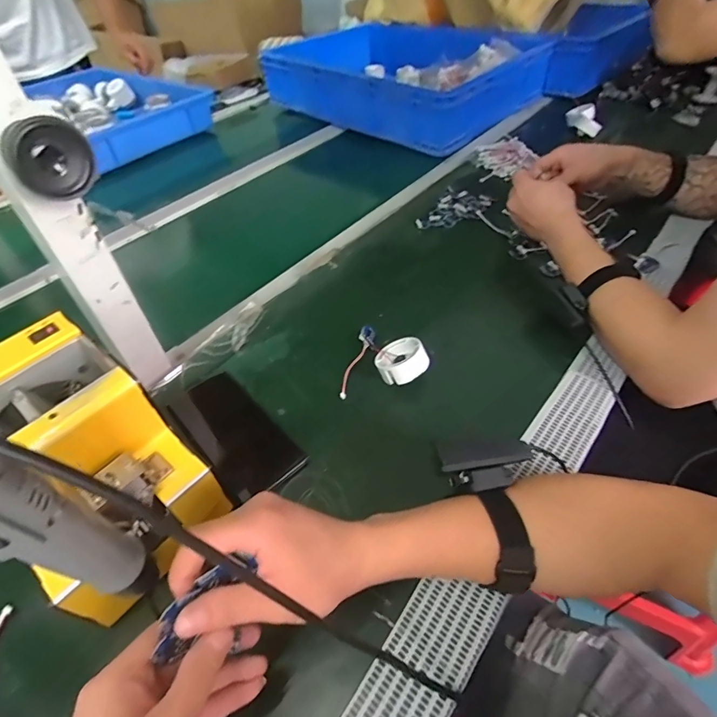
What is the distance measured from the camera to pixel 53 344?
13.43 inches

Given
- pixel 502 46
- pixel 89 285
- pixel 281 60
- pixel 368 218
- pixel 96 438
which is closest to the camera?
pixel 96 438

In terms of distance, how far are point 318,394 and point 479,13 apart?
3.803 feet

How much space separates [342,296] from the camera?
1.934 ft

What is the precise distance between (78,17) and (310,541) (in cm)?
181.8

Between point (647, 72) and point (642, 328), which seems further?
point (647, 72)

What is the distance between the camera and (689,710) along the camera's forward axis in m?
0.40

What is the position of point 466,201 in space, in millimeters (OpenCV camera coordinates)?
(186, -270, 737)

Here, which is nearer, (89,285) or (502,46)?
(89,285)

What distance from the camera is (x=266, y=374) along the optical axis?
501 millimetres

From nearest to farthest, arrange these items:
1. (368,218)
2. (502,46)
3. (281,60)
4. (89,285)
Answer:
(89,285)
(368,218)
(502,46)
(281,60)

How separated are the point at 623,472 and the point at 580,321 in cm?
26.0

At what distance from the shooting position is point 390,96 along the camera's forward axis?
34.45 inches

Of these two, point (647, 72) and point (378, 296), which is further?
point (647, 72)

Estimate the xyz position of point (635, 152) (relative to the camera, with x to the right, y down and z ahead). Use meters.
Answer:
(0.411, -0.306, 0.636)

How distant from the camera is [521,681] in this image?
458mm

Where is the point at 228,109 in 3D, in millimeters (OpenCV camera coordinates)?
(-362, -692, 1192)

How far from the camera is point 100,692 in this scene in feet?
0.73

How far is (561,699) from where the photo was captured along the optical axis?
425 millimetres

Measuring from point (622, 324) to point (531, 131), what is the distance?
843 mm

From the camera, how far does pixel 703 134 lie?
1.07m

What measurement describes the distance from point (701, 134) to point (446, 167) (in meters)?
0.74

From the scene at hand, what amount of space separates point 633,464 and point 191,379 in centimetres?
59.1
